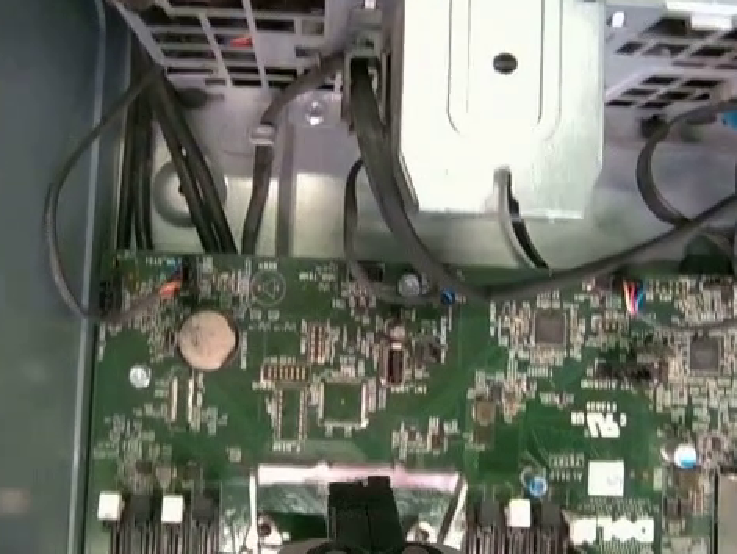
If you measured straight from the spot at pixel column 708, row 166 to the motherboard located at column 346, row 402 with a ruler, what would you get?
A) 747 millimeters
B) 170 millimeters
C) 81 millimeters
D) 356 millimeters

B

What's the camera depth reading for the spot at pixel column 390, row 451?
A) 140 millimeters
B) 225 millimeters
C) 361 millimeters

B

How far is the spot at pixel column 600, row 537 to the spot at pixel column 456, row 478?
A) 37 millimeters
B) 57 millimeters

B

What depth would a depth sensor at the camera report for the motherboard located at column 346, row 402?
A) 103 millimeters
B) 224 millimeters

B

